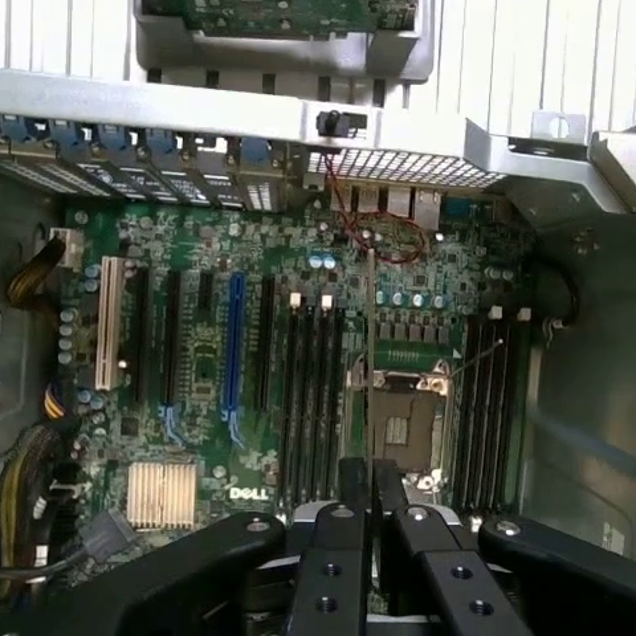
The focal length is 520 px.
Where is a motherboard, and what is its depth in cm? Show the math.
Position in the image: (217, 327)
Endpoints: (61, 380), (521, 376)
Size in the image = √((521 - 61)² + (380 - 376)²) = 460 px
True size ≈ 31.3 cm
Distance = focal length · true size / size in the image = 520 · 31.3 / 460 = 35.4 cm
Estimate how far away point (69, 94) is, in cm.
19.4
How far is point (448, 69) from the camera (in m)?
0.377
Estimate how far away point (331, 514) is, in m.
0.109
